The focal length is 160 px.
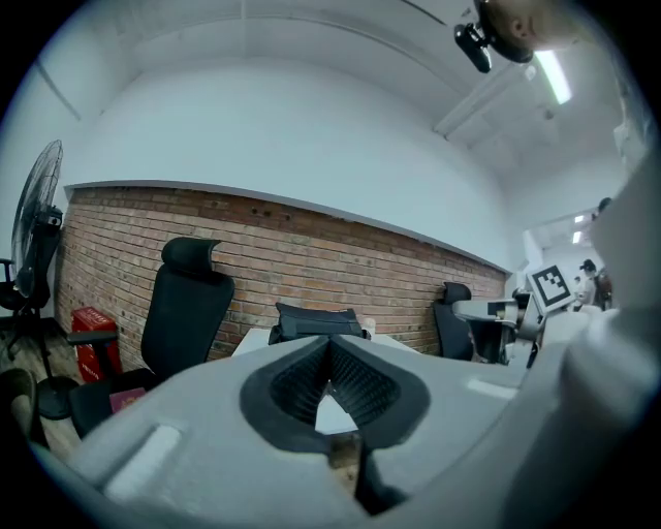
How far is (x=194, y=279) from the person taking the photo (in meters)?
0.530

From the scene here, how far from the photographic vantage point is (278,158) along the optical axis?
70.9 centimetres

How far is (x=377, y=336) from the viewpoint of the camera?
87.2cm

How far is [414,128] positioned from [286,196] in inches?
56.04

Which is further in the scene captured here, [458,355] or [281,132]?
[458,355]

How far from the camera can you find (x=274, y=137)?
0.710 metres

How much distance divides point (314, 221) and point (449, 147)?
1.816 meters

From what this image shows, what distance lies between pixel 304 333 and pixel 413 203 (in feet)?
3.297

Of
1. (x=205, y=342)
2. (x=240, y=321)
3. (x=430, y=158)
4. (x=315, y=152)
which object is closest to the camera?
(x=205, y=342)

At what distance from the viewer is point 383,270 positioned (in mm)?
968

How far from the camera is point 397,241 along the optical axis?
1.022 meters

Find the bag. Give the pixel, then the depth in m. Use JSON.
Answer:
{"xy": [316, 320], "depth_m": 0.488}

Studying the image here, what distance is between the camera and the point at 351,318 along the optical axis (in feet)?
1.801

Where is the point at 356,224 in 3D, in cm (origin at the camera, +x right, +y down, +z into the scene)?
(16.5, -23.7, 94.7)

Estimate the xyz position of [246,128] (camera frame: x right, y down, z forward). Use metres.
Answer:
(-0.485, -0.776, 0.668)

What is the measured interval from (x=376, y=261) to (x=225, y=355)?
40.55 inches

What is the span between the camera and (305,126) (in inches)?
30.16

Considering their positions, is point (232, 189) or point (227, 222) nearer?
point (232, 189)
